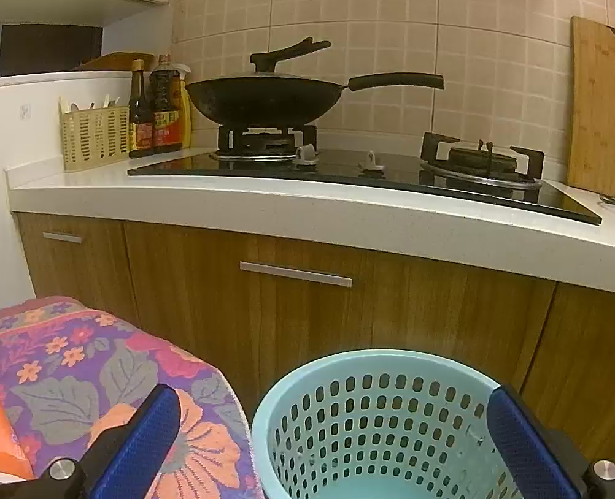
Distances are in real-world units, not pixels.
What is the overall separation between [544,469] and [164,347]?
12.91 inches

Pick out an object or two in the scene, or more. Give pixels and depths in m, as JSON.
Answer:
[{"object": "white counter", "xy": [401, 220], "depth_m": 0.373}, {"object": "wok", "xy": [272, 98], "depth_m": 0.624}, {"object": "light blue perforated basket", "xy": [382, 460], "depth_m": 0.446}]

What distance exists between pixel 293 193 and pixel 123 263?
33.6cm

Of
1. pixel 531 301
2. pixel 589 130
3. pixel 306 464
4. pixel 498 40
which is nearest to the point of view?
pixel 531 301

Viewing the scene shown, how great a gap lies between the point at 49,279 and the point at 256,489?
0.721 m

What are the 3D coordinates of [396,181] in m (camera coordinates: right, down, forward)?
(0.113, -0.089, 0.472)

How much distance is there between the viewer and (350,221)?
393 millimetres

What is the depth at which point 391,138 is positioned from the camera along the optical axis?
91.9 cm

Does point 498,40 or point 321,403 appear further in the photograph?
point 498,40

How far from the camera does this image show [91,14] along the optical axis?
0.914 meters

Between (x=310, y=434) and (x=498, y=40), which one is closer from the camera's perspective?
(x=310, y=434)

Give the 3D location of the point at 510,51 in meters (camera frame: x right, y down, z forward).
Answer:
(0.476, -0.499, 0.734)

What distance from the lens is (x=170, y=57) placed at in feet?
3.465

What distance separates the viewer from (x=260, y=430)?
0.298 metres

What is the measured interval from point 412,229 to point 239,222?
0.201 metres

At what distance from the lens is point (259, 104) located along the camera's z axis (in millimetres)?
639

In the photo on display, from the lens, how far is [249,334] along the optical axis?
519 mm

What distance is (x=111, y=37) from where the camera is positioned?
3.601ft
